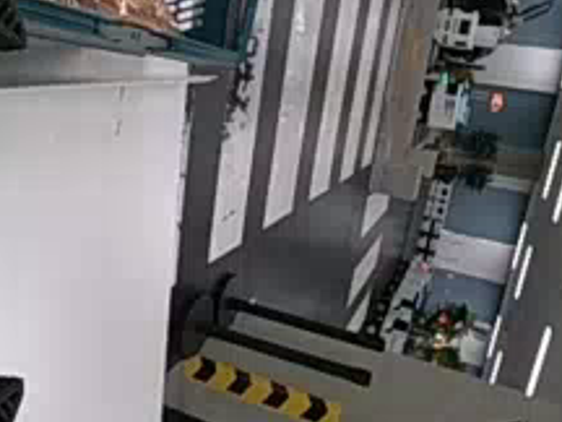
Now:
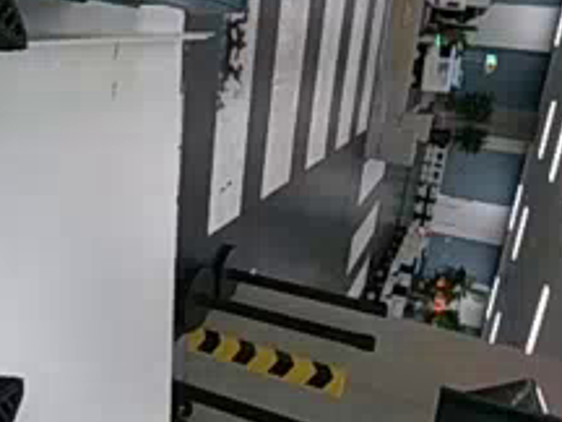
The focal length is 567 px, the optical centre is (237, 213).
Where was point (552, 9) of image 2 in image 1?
[560, 51]
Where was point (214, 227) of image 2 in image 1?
[215, 256]
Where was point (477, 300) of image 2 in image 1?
[478, 339]
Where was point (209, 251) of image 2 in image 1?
[209, 279]
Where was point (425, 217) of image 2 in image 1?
[428, 252]
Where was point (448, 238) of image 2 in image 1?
[451, 274]
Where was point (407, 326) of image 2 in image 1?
[404, 363]
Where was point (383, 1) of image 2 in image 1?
[391, 38]
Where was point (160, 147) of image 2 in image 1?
[160, 182]
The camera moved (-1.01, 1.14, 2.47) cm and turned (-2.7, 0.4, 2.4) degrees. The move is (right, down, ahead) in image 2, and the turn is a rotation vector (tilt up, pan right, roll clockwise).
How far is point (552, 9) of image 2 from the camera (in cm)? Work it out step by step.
Same point in image 1: (560, 51)
Lens distortion: small
With the camera's turn undone = (560, 51) rotated by (2.7, -0.4, -2.4) degrees = (552, 9)
Shift in x = 552 − 552 = 0 px, too small to triangulate
Depth by eye ≈ 1278.6 cm
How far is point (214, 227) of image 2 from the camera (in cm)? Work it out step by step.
Same point in image 1: (215, 256)
Lens distortion: small
With the camera's turn undone = (215, 256) rotated by (2.7, -0.4, -2.4) degrees = (212, 230)
Shift in y = 230 − 227 = 3 px, too small to triangulate
Depth by eye ≈ 286.6 cm
